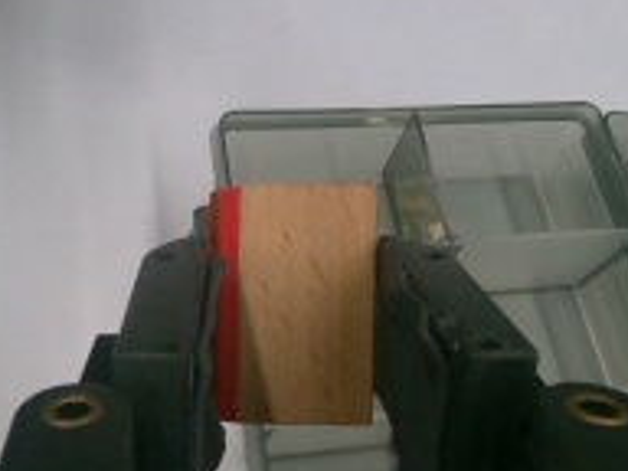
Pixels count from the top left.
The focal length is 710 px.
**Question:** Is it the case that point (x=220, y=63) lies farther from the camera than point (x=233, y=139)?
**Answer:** yes

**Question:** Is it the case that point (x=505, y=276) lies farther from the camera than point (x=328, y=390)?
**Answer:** yes

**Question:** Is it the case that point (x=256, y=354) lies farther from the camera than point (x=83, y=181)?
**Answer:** no

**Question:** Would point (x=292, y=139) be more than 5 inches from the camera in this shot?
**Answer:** yes

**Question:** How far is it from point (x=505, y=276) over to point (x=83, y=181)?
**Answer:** ~5.8 inches

